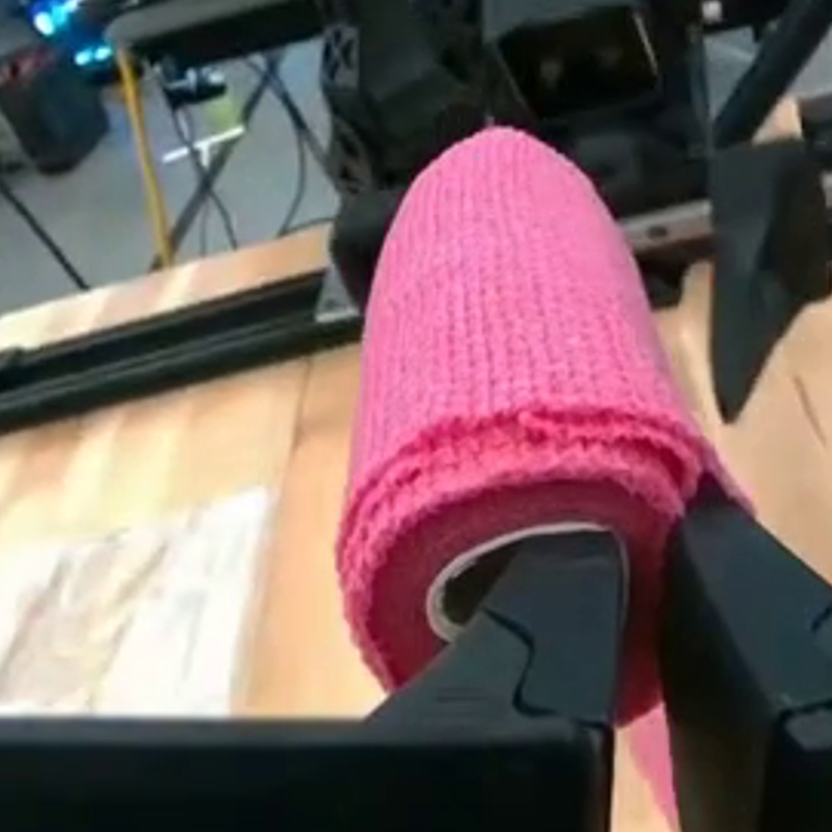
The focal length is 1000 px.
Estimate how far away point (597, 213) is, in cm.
14.4
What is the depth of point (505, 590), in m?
0.077
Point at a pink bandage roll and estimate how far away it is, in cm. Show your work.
Location: (508, 397)
Edges: (354, 425), (693, 499)
Apparent size = √((693 − 354)² + (499 − 425)²) = 347 px
True size ≈ 3.6 cm
Depth = focal length × true size ÷ apparent size = 1000 × 3.6 ÷ 347 = 10.4 cm
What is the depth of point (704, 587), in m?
0.078
